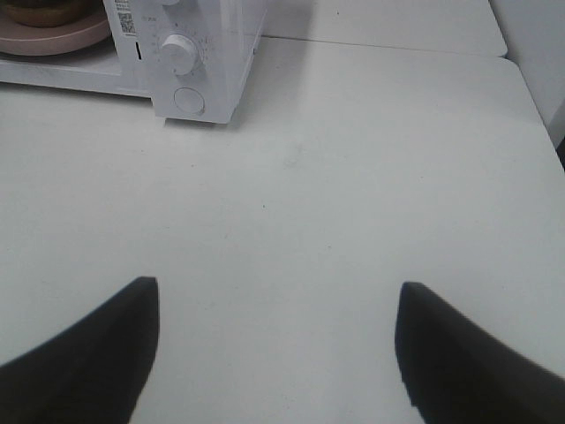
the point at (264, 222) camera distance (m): 0.439
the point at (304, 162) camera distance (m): 0.499
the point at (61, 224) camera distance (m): 0.430
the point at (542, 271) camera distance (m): 0.407
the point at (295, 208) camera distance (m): 0.452
